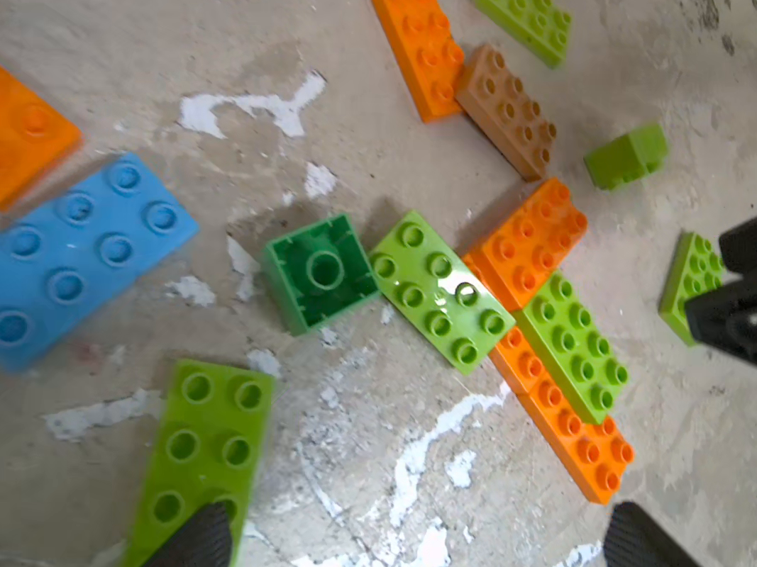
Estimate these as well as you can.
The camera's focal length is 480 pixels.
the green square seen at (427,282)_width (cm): 3.1
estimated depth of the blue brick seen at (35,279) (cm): 13.7
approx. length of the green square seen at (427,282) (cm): 6.3
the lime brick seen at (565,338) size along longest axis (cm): 6.3
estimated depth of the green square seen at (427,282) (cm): 19.3
